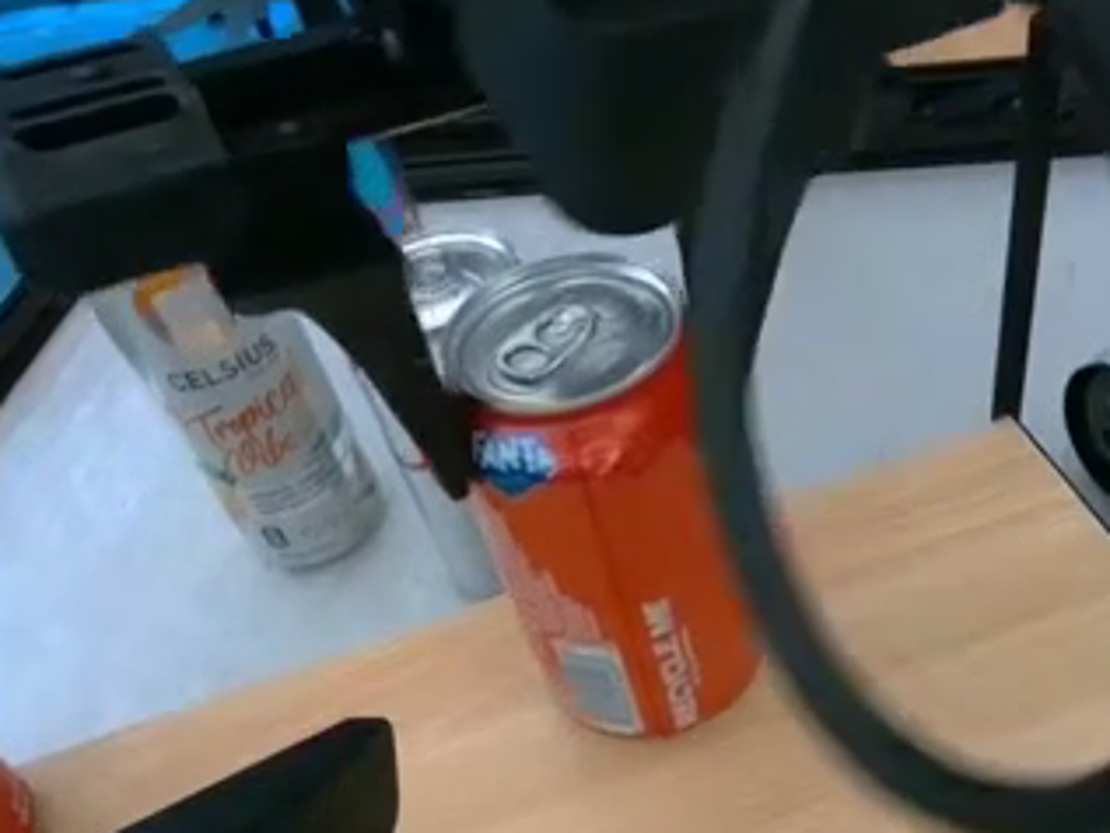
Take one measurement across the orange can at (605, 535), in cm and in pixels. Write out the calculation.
Actual size ≈ 12.8 cm
Edges: (546, 260), (649, 736)
Apparent size = √((649 - 546)² + (736 - 260)²) = 487 px
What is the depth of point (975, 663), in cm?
32.0
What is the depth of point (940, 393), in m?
0.46
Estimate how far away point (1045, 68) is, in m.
0.30
